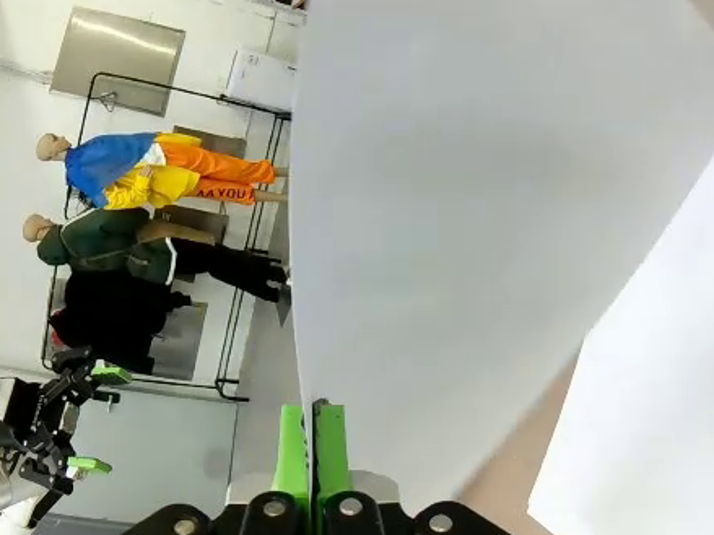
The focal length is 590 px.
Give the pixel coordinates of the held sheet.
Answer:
(488,152)

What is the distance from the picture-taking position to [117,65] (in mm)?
3667

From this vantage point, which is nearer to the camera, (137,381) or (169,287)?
(169,287)

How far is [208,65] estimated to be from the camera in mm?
3922

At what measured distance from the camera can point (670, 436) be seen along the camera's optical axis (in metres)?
0.316

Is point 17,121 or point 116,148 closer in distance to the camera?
point 116,148

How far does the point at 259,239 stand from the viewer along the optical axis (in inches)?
170.09

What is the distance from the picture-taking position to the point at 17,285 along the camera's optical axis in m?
3.692

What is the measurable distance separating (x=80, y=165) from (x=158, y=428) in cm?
220.0

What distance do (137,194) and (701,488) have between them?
3.249 meters

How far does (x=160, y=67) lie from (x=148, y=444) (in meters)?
2.836

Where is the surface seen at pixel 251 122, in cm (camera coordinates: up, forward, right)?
(105.9, 415.6, -76.3)

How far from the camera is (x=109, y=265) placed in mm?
3250

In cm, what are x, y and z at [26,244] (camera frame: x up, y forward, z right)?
(16.2, 366.6, -230.7)

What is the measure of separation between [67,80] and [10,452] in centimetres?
370.8

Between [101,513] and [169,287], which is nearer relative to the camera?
[169,287]

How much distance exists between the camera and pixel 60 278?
3789mm

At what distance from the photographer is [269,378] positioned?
12.597ft
